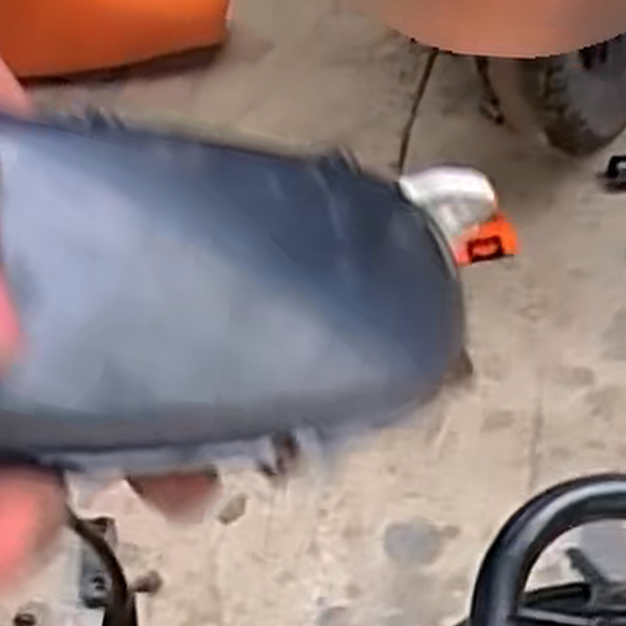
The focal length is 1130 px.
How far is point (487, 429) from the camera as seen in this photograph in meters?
0.696

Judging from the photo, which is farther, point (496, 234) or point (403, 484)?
point (496, 234)

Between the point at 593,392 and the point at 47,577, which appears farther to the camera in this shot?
the point at 593,392

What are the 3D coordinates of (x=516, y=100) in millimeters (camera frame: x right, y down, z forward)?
(128, -132, 709)

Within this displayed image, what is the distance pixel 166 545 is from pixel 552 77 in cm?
36.0

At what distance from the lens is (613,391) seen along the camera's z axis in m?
0.720

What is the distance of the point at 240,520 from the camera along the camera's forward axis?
656 mm

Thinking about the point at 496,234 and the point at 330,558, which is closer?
the point at 330,558

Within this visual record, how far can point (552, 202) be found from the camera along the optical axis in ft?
2.696

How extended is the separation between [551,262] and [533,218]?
0.038 metres

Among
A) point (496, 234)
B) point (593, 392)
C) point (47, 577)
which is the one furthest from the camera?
point (496, 234)

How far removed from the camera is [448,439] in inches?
26.97

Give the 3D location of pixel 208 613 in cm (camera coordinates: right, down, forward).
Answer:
(-5.7, 16.5, 61.3)

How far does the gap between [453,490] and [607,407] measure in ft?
0.409

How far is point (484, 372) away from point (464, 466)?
0.215ft

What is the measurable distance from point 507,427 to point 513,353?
0.173 feet

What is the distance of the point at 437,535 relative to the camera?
64.9 centimetres

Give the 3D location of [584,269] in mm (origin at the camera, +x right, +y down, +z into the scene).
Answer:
(192, -31, 788)

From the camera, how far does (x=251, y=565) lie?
0.636m

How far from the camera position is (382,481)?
2.198 feet

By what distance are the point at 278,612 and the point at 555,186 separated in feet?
1.274

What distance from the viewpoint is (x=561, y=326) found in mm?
752

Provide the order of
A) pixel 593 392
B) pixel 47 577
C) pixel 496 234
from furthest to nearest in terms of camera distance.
pixel 496 234
pixel 593 392
pixel 47 577
